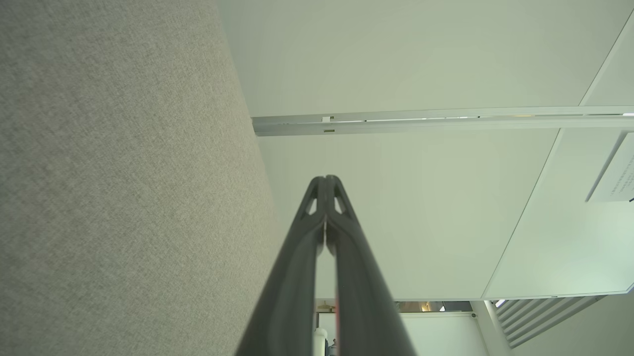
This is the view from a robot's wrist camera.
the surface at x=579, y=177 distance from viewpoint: 0.770 m
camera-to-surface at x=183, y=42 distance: 0.220 m
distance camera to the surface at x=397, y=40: 0.584 m
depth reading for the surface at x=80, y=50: 0.129 m
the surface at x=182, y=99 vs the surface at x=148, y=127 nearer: The surface at x=148, y=127
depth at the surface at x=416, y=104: 0.675 m
